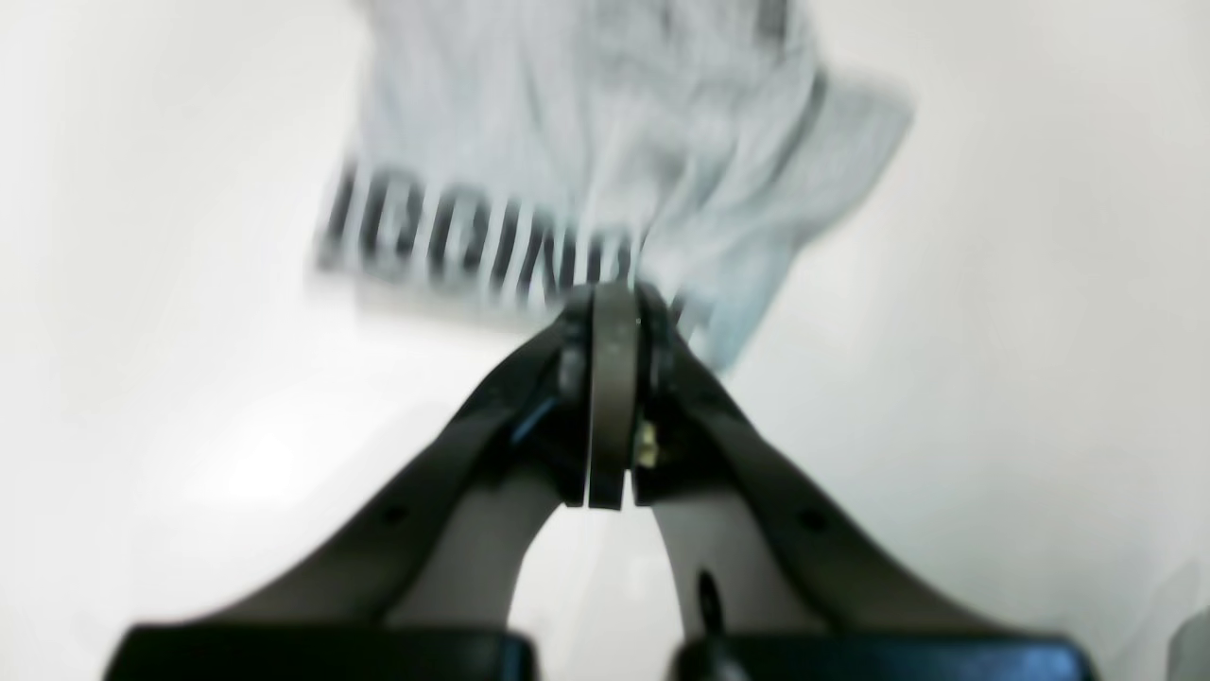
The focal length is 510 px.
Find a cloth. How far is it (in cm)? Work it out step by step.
Position in the image: (628, 140)
Edges: (367, 84), (848, 209)
Size in pixels = √((848 - 367)² + (209 - 84)²) = 497 px
Actual size ≈ 24.4 cm
Depth = focal length × actual size / size in pixels = 510 × 24.4 / 497 = 25.0 cm
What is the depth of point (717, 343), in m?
0.245
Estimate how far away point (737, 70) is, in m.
0.269
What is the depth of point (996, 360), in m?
0.270
